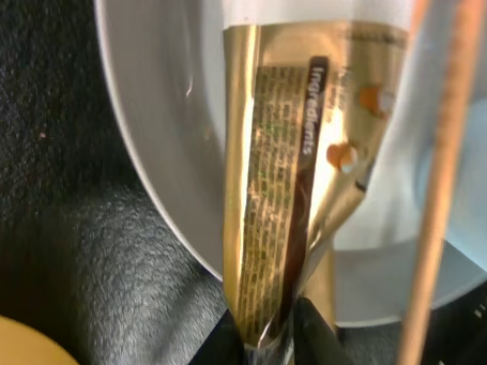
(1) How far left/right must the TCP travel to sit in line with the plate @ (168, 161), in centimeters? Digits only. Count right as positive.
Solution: -2.7
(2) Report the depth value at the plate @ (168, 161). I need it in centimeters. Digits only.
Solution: 9.1
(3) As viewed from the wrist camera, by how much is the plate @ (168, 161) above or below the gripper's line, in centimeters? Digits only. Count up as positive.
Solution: +4.0
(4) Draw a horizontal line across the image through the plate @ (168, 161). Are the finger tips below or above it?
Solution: below
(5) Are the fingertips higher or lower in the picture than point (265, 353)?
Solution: higher
